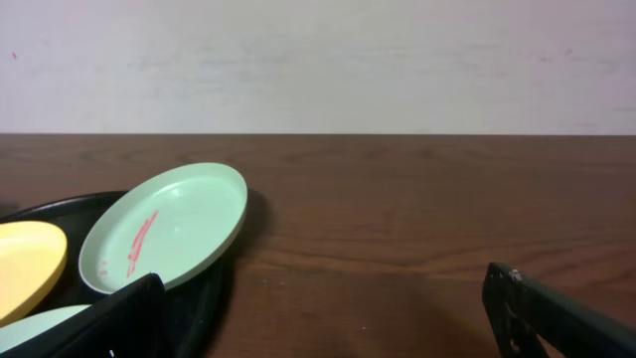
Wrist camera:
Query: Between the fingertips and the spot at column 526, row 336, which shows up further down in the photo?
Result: the spot at column 526, row 336
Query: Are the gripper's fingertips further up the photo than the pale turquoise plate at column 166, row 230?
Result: no
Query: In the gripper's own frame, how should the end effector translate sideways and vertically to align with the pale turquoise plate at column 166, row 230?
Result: 16.9 cm to the left and 13.3 cm down
